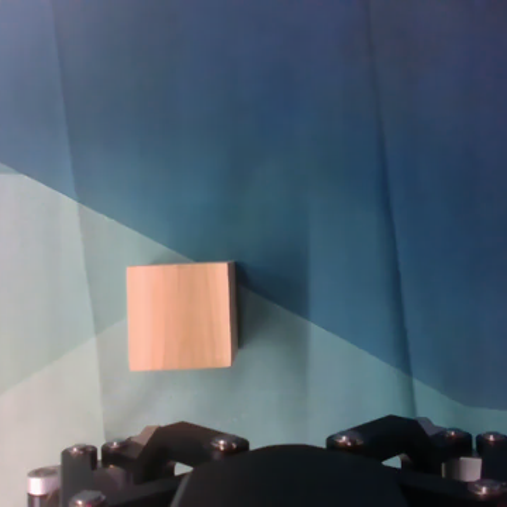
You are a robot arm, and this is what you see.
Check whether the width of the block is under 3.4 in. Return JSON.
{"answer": true}
